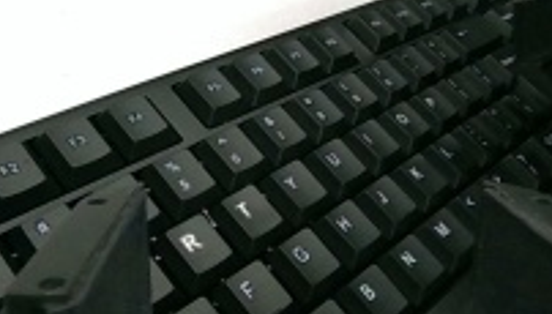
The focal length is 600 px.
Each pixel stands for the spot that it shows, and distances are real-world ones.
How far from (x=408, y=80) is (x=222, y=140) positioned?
8.7cm

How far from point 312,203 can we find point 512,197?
7.9 centimetres

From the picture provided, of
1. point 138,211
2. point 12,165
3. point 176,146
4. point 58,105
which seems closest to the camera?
point 138,211

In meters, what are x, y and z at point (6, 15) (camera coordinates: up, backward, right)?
(0.050, -0.209, -0.095)

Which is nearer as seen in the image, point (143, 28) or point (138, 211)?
point (138, 211)

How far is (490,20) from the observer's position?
0.908 feet

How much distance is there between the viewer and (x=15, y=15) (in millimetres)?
210

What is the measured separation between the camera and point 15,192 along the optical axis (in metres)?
0.140

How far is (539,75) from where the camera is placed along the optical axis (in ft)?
0.855

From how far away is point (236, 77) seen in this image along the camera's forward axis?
194mm

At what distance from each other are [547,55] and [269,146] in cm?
10.3

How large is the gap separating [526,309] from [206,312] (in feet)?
0.245

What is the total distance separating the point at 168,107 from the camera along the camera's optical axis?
0.585 ft

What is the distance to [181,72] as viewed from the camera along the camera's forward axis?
18.9 cm

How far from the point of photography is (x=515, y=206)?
0.093 metres

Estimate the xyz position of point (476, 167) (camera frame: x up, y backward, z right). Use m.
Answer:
(-0.004, -0.210, 0.070)

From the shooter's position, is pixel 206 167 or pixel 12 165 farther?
pixel 206 167

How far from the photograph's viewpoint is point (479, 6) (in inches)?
11.29

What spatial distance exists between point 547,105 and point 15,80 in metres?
0.204

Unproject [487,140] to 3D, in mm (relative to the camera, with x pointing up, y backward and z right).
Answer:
(6, -218, 77)

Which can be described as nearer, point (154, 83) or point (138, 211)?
point (138, 211)

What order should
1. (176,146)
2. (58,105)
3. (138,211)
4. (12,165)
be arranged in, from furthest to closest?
(58,105) > (176,146) > (12,165) > (138,211)
